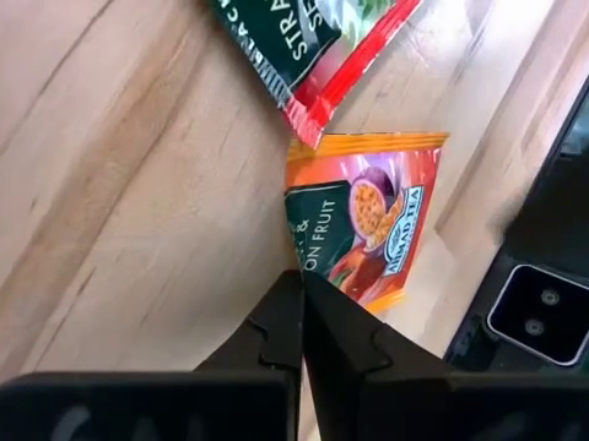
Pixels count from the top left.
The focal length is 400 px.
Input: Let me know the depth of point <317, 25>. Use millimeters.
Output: 80 millimeters
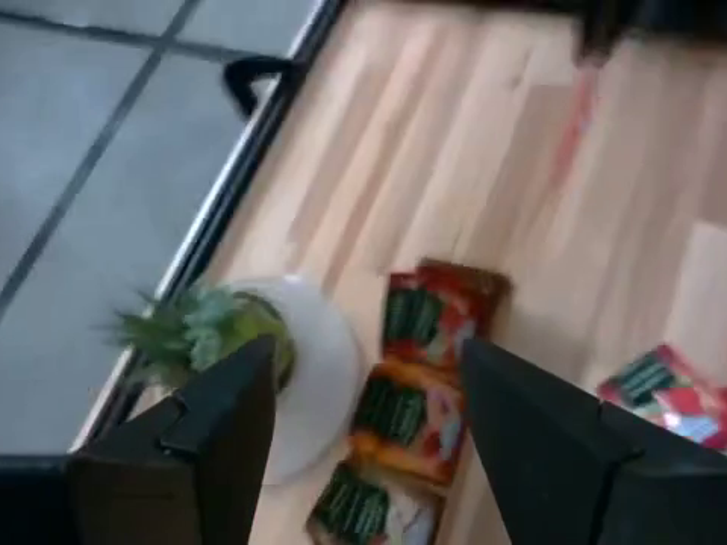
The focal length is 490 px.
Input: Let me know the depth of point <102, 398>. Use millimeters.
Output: 456 millimeters
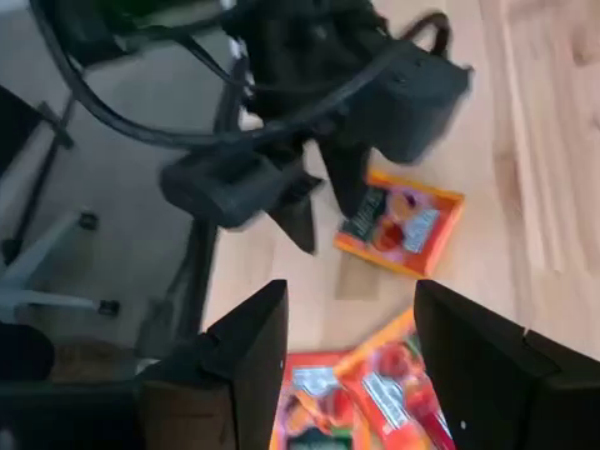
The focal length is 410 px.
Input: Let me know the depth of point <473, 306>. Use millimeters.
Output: 85 millimeters
